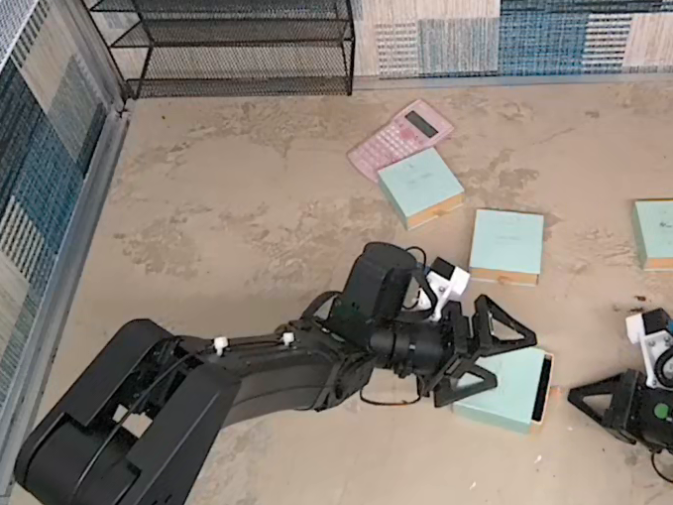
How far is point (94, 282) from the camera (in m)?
1.016
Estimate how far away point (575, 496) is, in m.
0.832
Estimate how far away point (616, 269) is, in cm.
101.1
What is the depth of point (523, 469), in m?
0.849
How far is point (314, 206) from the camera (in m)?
1.080
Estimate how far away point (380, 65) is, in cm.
124.5
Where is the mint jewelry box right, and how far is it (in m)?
(671, 235), 1.007 m
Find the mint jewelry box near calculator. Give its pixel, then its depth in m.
(420, 189), 1.059 m
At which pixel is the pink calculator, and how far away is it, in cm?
(416, 127), 114.6 cm
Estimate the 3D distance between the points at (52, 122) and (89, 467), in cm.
75.2
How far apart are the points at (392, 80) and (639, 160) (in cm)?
42.4
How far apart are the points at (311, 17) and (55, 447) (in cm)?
80.5
